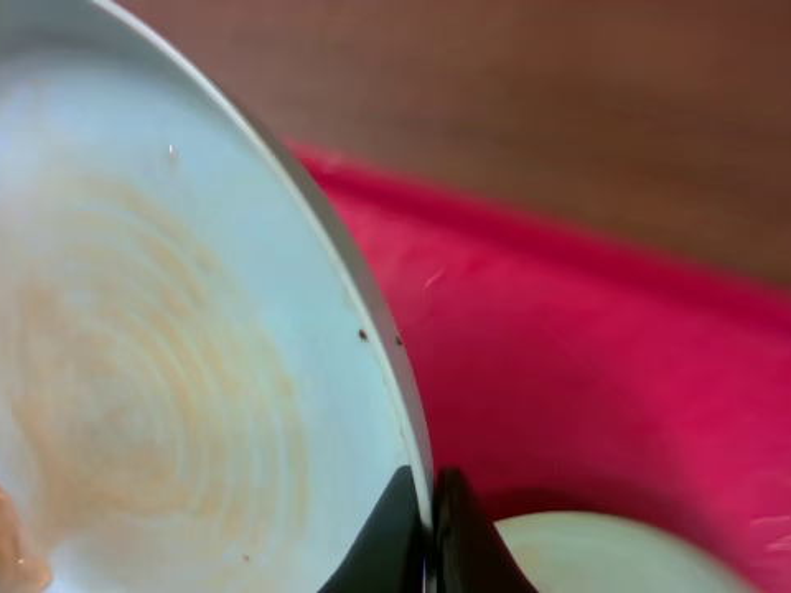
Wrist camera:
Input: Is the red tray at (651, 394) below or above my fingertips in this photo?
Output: above
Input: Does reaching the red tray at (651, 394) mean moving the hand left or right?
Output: right
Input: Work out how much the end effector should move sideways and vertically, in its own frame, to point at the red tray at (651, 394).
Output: right: 9.8cm; down: 6.7cm
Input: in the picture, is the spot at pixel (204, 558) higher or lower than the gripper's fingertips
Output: lower
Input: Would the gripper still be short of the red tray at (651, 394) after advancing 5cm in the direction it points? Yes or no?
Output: yes
